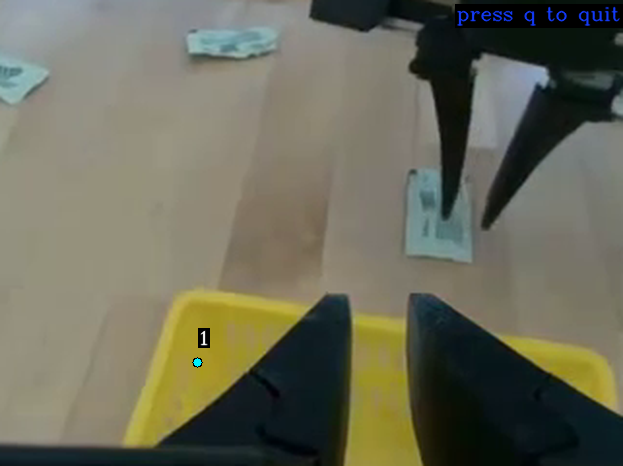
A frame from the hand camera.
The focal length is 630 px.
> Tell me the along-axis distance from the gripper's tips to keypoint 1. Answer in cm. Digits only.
10
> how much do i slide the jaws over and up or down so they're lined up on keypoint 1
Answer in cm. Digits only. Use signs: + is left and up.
[+5, -8]
